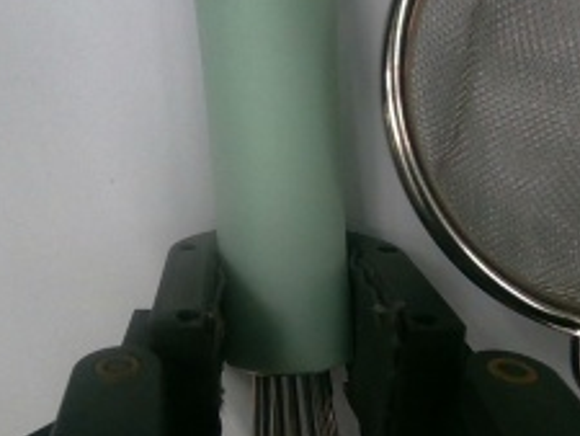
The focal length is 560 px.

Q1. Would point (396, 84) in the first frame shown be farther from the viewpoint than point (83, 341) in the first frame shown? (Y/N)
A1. N

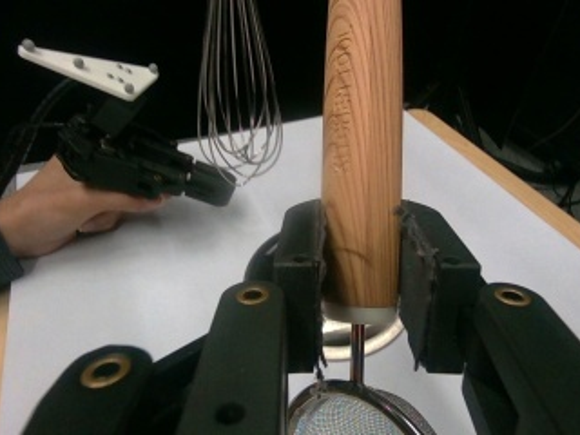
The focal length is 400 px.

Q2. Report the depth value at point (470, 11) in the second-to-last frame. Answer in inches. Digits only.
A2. 4.4

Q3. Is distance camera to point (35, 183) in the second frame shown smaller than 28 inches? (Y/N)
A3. Y

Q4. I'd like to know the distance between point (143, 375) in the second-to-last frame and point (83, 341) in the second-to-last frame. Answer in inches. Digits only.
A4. 2.1

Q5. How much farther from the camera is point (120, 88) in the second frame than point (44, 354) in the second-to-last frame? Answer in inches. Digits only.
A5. 7.1

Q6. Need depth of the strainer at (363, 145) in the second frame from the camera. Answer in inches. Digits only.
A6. 3.9

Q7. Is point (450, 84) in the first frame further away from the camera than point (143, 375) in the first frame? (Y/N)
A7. Y

